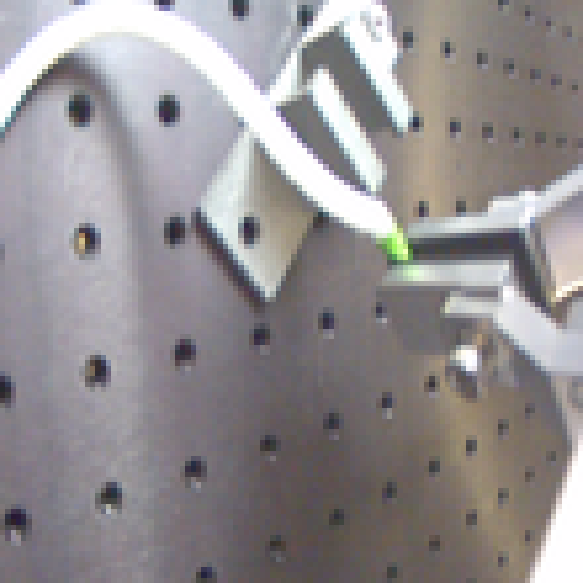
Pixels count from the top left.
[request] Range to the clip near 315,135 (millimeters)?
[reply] 142 millimetres.
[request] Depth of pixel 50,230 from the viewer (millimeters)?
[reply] 123 millimetres.
